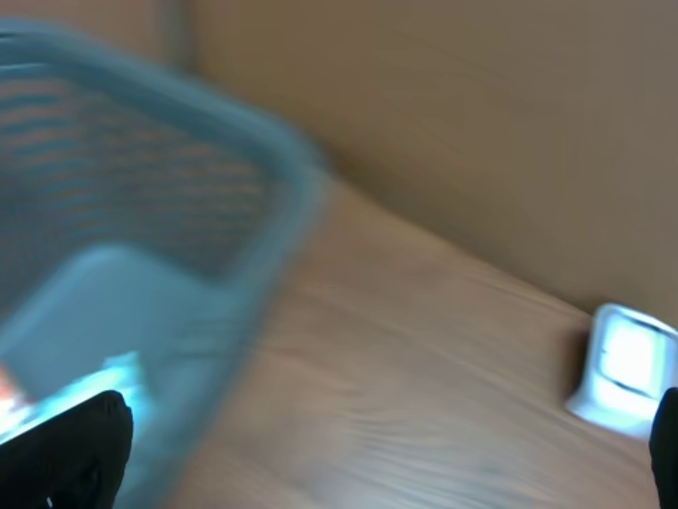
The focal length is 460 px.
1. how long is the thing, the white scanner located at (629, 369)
5.5 in
